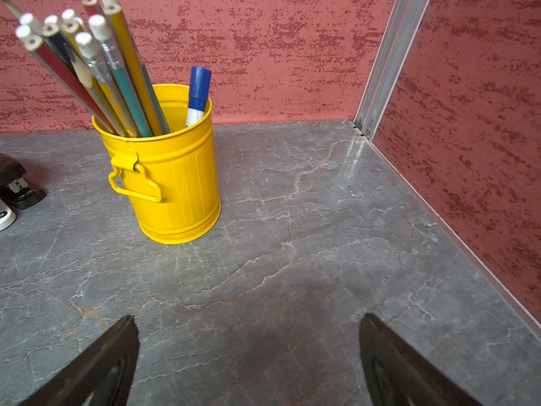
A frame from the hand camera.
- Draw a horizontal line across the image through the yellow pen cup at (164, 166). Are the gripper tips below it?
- Yes.
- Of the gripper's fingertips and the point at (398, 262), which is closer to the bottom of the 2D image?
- The gripper's fingertips are closer to the bottom edge than the point at (398, 262).
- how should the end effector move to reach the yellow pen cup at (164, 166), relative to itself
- Roughly 0.061 meters to the left, 0.032 meters up and 0.098 meters forward.
